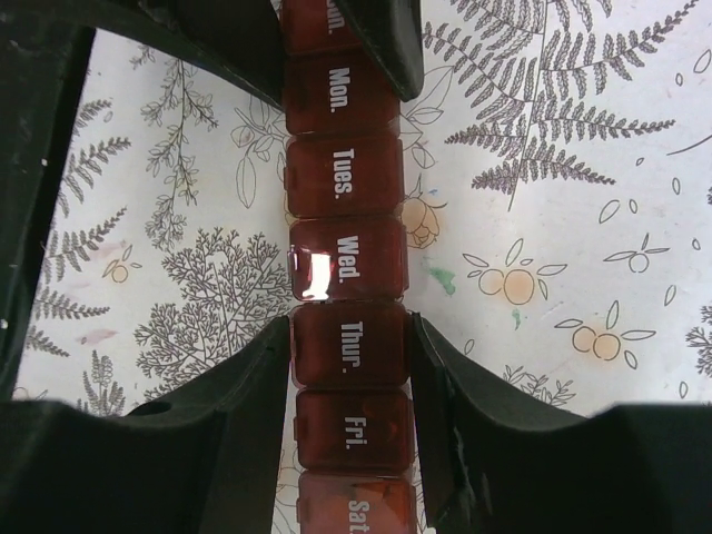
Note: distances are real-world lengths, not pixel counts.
dist the point at (436, 500) to the point at (297, 109)?
125 mm.
depth from camera for the point at (185, 104)
181 mm.
Depth of the point at (297, 109) from the viewer?
148 mm.
